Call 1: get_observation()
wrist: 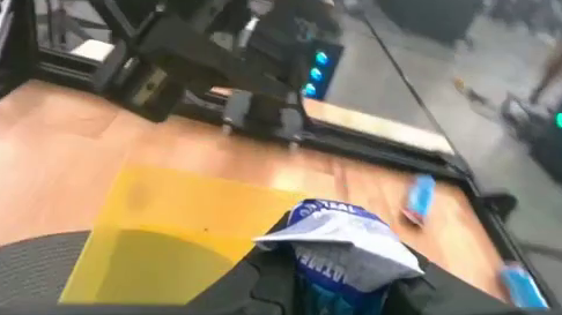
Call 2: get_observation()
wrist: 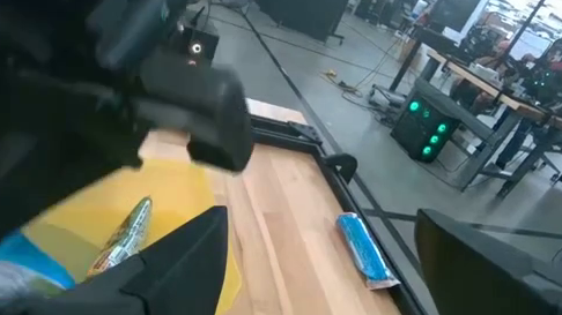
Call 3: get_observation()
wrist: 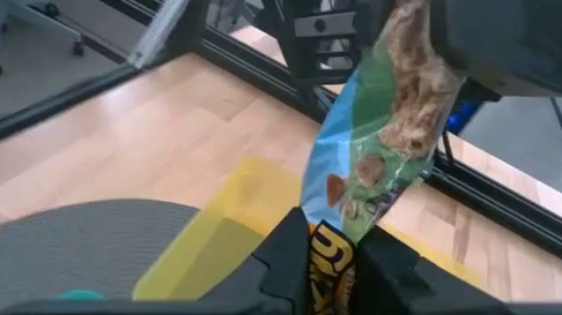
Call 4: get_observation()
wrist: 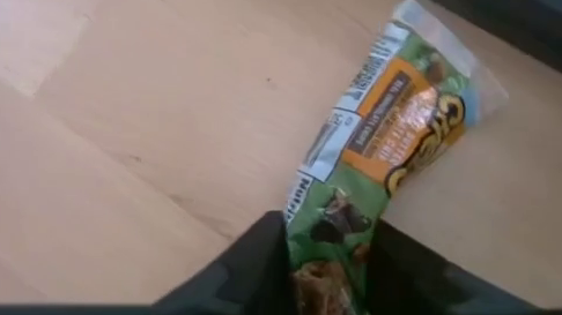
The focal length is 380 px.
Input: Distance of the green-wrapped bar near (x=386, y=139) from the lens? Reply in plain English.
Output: The green-wrapped bar near (x=386, y=139) is at a depth of 0.092 metres.
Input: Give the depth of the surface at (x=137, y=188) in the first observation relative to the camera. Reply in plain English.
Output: The camera depth at the surface at (x=137, y=188) in the first observation is 0.372 metres.
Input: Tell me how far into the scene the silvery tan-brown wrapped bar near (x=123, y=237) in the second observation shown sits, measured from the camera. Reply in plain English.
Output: The depth of the silvery tan-brown wrapped bar near (x=123, y=237) in the second observation shown is 0.352 metres.
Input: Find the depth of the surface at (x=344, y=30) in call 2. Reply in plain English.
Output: The camera sees the surface at (x=344, y=30) in call 2 at a depth of 5.707 metres.
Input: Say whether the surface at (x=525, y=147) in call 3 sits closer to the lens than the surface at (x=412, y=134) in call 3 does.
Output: no
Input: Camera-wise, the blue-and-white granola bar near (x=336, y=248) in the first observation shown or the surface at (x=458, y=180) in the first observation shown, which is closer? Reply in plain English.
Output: Of the surface at (x=458, y=180) in the first observation shown and the blue-and-white granola bar near (x=336, y=248) in the first observation shown, the one nearer the lens is the blue-and-white granola bar near (x=336, y=248) in the first observation shown.
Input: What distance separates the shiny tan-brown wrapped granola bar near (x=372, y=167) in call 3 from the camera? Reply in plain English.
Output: The z-distance from the camera to the shiny tan-brown wrapped granola bar near (x=372, y=167) in call 3 is 0.082 metres.
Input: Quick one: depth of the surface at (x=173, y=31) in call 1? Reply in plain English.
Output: From the lens, the surface at (x=173, y=31) in call 1 is about 0.208 metres away.
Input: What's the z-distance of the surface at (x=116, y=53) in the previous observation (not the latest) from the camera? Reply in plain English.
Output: The camera sees the surface at (x=116, y=53) in the previous observation (not the latest) at a depth of 2.035 metres.
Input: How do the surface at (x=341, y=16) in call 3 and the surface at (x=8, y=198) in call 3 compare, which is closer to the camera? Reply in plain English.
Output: Between the surface at (x=8, y=198) in call 3 and the surface at (x=341, y=16) in call 3, the nearer to the camera turns out to be the surface at (x=341, y=16) in call 3.
